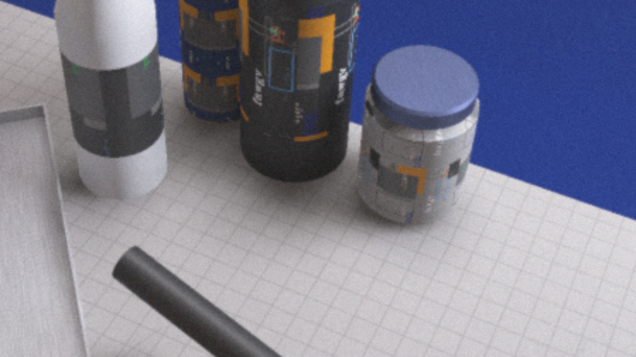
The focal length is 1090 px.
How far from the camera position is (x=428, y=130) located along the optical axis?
26.00 inches

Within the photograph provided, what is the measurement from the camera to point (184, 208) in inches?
28.54

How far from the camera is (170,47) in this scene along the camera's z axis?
1927 mm

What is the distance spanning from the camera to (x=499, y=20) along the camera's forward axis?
6.623ft

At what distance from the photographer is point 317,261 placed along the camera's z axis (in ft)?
2.292

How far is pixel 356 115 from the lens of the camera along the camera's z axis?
182.6cm

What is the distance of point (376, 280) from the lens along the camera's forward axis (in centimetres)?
69.0

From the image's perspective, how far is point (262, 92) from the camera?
69.4 cm

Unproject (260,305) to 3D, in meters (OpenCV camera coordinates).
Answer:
(-0.035, 0.078, 0.673)

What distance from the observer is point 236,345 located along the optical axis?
22.86 inches
